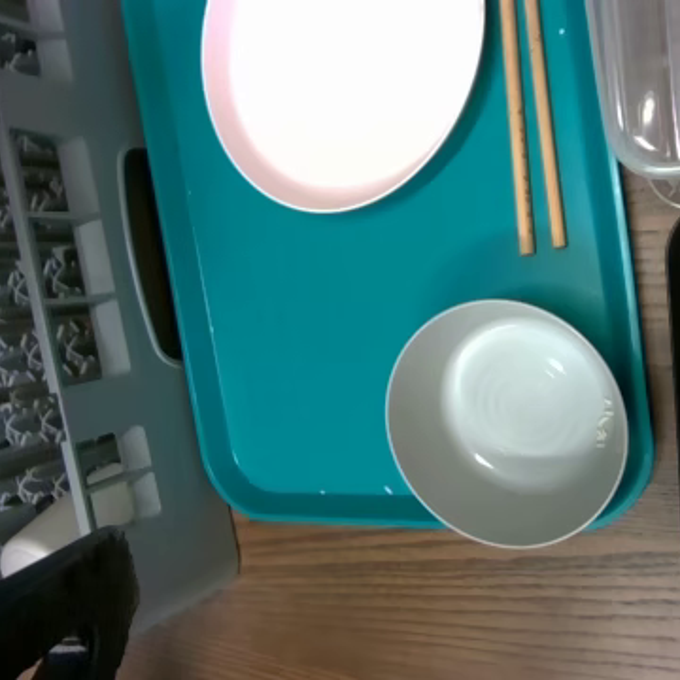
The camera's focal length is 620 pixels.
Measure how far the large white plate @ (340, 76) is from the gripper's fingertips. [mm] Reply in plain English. Distance from the claw tips to the large white plate @ (340, 76) is estimated at 324 millimeters.
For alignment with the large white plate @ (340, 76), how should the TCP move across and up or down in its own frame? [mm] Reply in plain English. The alignment correction needed for the large white plate @ (340, 76) in the gripper's frame is 51 millimeters left and 62 millimeters up.
